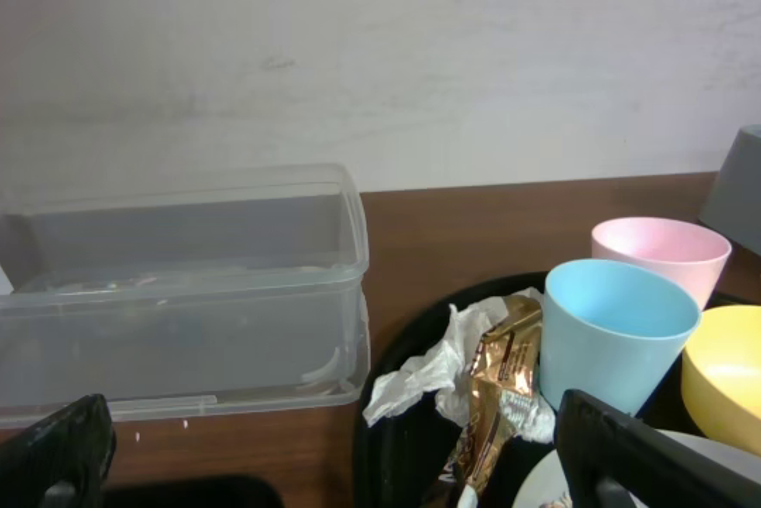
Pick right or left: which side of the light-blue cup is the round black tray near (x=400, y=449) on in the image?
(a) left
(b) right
(a)
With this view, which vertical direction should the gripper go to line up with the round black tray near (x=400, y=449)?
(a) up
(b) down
(b)
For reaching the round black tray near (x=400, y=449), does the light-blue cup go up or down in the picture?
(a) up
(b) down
(b)
